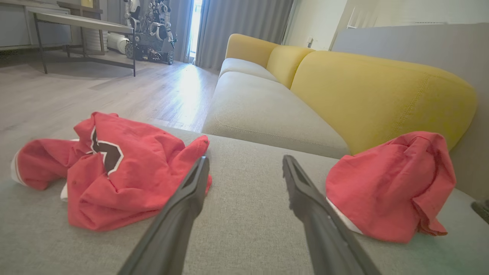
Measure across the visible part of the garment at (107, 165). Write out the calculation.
Actual size ≈ 14.2 cm
Edge pixels: (92, 229), (119, 117)
Size in the image = √((119 − 92)² + (229 − 117)²) = 115 px
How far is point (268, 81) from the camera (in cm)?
140.3
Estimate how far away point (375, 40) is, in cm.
117.9
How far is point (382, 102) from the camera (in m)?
0.660
